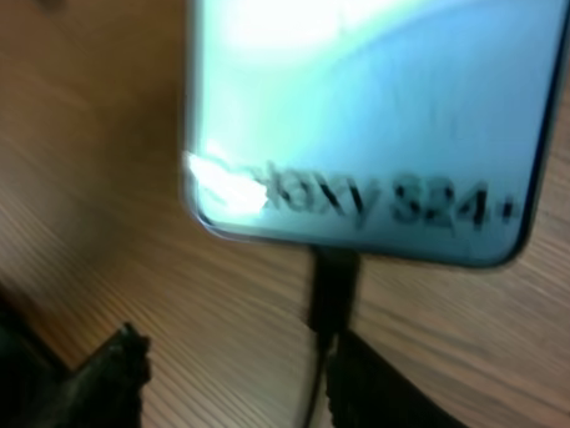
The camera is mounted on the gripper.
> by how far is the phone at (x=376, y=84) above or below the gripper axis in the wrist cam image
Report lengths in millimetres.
59 mm up
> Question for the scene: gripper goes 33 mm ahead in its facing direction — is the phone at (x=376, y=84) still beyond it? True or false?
false
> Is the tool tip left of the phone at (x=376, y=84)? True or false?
true
